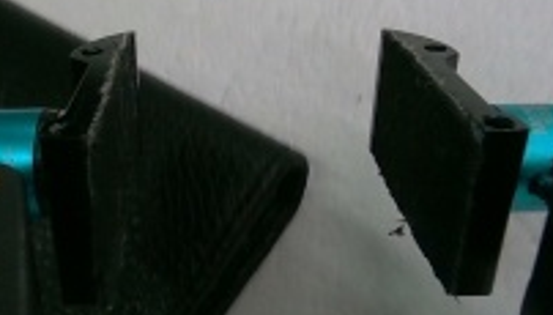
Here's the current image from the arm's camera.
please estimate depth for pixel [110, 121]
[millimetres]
84 millimetres.
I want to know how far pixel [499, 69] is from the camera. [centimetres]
12.7 centimetres.
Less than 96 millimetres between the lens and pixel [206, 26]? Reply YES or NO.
NO.
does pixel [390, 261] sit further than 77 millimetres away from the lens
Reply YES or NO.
YES.
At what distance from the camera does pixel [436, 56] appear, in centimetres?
9.5 centimetres.
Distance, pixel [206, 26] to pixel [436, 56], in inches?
2.8 inches.
